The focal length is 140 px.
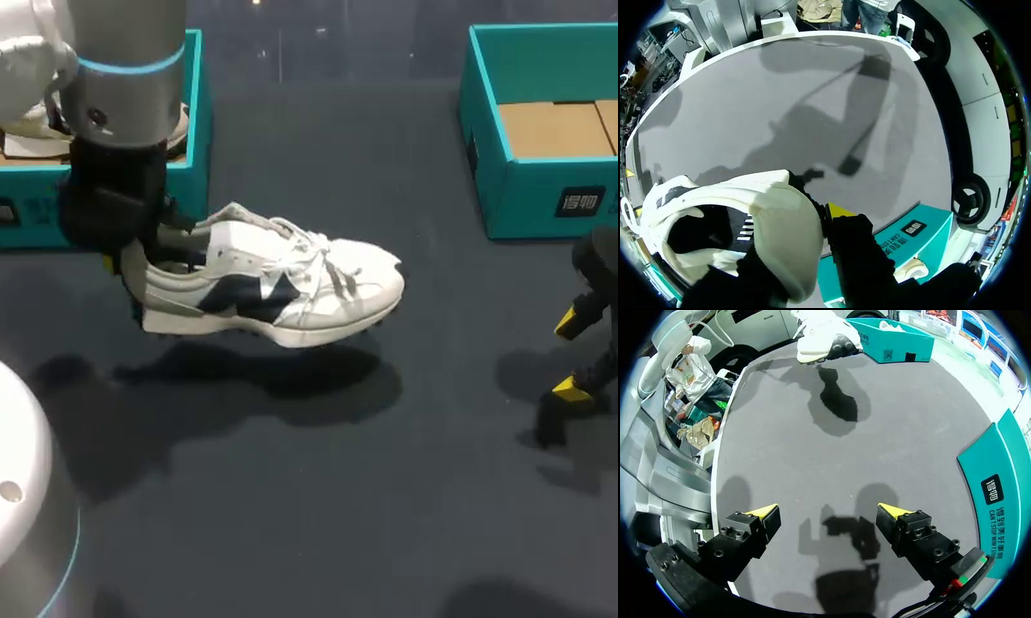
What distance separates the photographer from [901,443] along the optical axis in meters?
0.250

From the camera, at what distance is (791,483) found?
255mm

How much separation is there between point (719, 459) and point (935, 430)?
0.612 meters

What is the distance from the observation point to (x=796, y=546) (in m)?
0.202

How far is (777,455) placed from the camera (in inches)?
11.36

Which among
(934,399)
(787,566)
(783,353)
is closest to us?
(787,566)

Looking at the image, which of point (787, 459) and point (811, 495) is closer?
point (811, 495)

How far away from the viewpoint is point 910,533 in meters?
0.063

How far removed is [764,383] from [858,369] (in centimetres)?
36.4

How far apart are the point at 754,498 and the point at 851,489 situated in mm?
205

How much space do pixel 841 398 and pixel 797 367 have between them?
294 mm

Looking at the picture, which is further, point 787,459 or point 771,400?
point 771,400

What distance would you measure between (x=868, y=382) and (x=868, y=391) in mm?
46

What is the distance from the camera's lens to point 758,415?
14.40 inches

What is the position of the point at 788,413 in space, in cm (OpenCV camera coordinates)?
(-10.4, -11.7, 33.8)

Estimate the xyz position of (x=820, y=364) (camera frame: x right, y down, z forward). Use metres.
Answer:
(-0.033, -0.359, 0.433)

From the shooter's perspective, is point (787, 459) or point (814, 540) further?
point (787, 459)

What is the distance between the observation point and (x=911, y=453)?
9.32 inches

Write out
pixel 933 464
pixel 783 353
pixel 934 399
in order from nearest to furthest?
pixel 933 464, pixel 934 399, pixel 783 353

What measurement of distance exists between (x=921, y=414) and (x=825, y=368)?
1.156ft

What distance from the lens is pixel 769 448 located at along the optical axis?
30.2 cm

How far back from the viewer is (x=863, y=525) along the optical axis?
20.2 centimetres

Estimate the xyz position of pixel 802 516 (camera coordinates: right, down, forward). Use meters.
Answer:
(-0.048, 0.105, 0.226)
